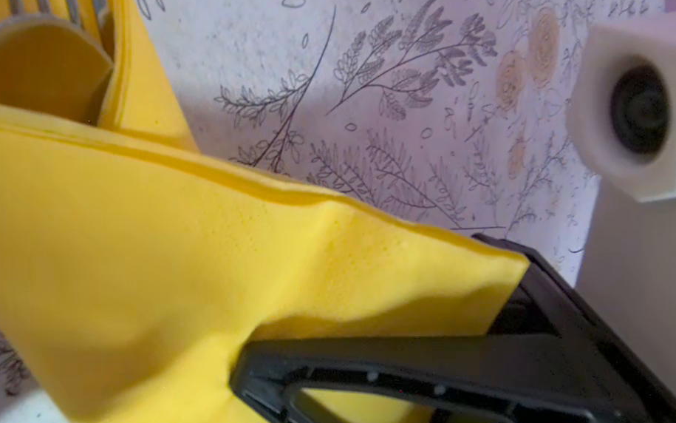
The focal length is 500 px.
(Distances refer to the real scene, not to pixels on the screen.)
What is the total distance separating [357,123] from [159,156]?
0.305 feet

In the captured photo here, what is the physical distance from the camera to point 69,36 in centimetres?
7.9

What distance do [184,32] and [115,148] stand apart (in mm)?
43

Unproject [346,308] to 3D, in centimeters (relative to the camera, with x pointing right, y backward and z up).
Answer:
(0.1, -12.8, -2.2)

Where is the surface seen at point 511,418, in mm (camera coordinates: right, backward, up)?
(37, -123, -43)

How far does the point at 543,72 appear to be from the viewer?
28.2cm

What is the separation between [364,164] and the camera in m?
0.177

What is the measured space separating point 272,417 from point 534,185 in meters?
0.219

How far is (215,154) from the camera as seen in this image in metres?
0.126

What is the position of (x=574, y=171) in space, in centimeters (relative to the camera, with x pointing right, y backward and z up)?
(14.4, -34.4, 2.5)

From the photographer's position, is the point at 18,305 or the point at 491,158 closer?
the point at 18,305

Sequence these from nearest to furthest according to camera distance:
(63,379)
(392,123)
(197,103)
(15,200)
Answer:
(15,200)
(63,379)
(197,103)
(392,123)

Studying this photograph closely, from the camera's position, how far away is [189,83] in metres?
0.116

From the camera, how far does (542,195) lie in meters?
0.311

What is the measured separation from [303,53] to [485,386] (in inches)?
3.66

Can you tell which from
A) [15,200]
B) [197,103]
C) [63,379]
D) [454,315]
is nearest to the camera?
[15,200]

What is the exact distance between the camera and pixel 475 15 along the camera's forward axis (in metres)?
0.218

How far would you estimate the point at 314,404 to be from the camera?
132mm

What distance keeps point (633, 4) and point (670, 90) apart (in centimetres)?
32.6

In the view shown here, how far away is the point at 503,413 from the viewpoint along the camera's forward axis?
0.123 m

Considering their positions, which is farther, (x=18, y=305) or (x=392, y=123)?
(x=392, y=123)

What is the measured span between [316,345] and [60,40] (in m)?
0.085

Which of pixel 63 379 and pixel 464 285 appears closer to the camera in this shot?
pixel 63 379
